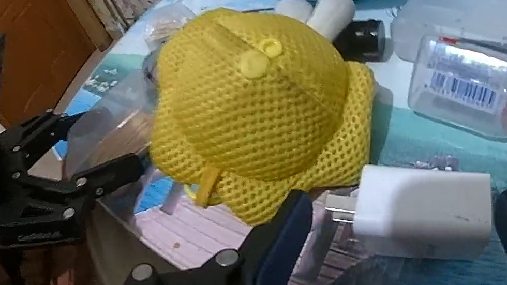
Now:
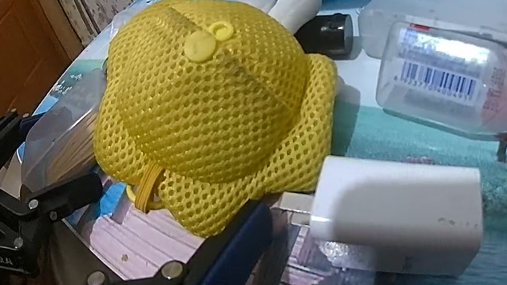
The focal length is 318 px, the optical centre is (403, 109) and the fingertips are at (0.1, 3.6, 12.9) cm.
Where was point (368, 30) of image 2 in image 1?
[399, 36]
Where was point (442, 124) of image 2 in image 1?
[466, 127]
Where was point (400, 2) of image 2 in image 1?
[430, 11]
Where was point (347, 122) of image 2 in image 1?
[383, 122]
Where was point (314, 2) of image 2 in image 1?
[349, 9]
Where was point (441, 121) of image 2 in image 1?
[465, 124]
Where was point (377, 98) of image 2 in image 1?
[408, 101]
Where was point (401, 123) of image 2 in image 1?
[430, 124]
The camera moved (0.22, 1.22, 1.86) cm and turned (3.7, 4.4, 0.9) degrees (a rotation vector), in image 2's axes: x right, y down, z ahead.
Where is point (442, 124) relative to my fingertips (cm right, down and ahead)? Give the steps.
Match in image 1: (466, 127)
Lens distortion: small
With the camera's turn undone = (466, 127) rotated by (-3.7, -4.4, -0.9) degrees = (442, 147)
Disparity in y = 147 - 124 = 23 px
Pixels from centre = 147 - 109 = 38 px
Depth = (focal length * move down - pixels from centre * move ahead) / disparity = (318 * 1.22 - 38 * 1.86) / 23 = (387.96 - 70.68) / 23 = 317.28 / 23 = 13.8 cm
Right of the camera = (x - centre x) * depth / focal length = (442 - 403) * 13.8 / 318 = 1.7 cm
Down from the camera = (y - centre y) * depth / focal length = (124 - 109) * 13.8 / 318 = 0.7 cm
Offset = (right, down, depth) - fingertips = (1.7, 0.7, 13.8) - (0.1, 3.6, 12.9) = (1.6, -2.9, 0.9) cm
Between the fingers? no
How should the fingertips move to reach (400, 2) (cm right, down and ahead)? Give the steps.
Match in image 1: (430, 11)
Lens distortion: small
With the camera's turn undone = (430, 11) rotated by (-3.7, -4.4, -0.9) degrees = (404, 33)
Disparity in y = 33 - 2 = 31 px
Pixels from centre = 33 - 109 = -76 px
Depth = (focal length * move down - pixels from centre * move ahead) / disparity = (318 * 1.22 - (-76) * 1.86) / 31 = (387.96 - (-141.36)) / 31 = 529.32 / 31 = 17.1 cm
Right of the camera: about -0.2 cm
Down from the camera: about -6.0 cm
Offset = (right, down, depth) - fingertips = (-0.2, -6.0, 17.1) - (0.1, 3.6, 12.9) = (-0.3, -9.6, 4.2) cm
Between the fingers? no
